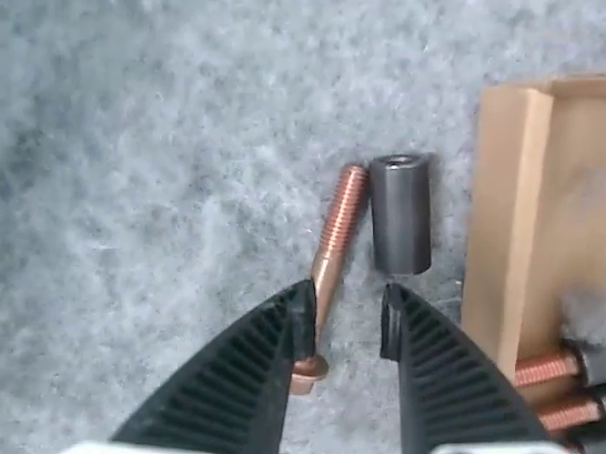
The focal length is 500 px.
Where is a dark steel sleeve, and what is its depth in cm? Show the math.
Location: (397, 175)
Opposite edges: (399, 154), (402, 273)
Apparent span = √((402 - 399)² + (273 - 154)²) = 119 px
Physical span ≈ 3.6 cm
Distance = focal length · physical span / apparent span = 500 · 3.6 / 119 = 15.1 cm
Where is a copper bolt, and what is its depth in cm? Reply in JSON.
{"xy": [344, 212], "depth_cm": 15.4}
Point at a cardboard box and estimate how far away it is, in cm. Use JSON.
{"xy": [593, 175], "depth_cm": 17.0}
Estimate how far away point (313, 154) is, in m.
0.16
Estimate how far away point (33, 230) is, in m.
0.15
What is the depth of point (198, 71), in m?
0.15
